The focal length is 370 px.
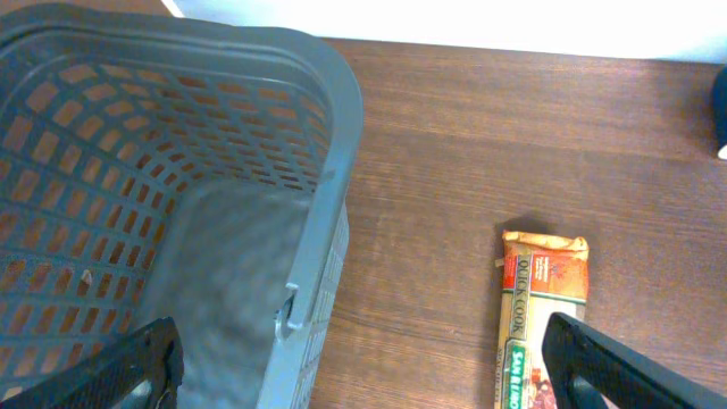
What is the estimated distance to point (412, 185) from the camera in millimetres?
495

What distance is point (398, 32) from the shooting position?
55.6 cm

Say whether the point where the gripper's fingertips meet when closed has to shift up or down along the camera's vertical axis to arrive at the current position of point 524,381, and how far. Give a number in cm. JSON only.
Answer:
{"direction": "down", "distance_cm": 14.8}

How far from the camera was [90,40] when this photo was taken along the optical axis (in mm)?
267

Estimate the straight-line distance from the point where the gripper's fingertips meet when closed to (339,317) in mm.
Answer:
375

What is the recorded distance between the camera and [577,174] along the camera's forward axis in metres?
0.474

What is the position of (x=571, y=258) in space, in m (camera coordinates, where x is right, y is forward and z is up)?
(0.229, 0.406, -0.059)

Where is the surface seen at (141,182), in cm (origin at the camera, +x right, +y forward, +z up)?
(-25.5, 41.8, 2.6)

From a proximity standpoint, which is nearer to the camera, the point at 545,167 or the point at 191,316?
the point at 191,316

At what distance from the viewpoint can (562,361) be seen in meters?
0.086

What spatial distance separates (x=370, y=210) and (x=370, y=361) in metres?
0.186

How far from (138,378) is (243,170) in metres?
0.393

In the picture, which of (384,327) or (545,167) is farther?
(545,167)

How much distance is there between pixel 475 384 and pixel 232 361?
27.9cm

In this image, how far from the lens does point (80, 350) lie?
0.378 metres

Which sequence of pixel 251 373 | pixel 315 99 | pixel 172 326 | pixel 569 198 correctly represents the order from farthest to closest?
1. pixel 569 198
2. pixel 251 373
3. pixel 315 99
4. pixel 172 326

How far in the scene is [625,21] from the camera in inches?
18.18

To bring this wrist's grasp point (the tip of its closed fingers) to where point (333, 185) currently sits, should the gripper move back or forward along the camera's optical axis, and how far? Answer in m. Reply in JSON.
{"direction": "forward", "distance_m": 0.103}

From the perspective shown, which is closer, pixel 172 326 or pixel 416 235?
pixel 172 326

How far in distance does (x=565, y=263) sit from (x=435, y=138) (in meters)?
0.227

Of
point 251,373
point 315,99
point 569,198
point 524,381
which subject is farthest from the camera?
point 569,198

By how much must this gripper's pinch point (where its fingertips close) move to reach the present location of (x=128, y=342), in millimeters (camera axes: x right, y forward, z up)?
(-49, -18, 5)

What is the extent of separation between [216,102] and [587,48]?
1.647 feet

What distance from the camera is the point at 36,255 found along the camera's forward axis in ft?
1.052

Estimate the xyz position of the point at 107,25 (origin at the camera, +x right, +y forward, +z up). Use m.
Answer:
(-0.180, 0.255, 0.126)

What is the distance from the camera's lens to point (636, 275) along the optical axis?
0.430 meters

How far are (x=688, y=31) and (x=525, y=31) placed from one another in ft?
0.630
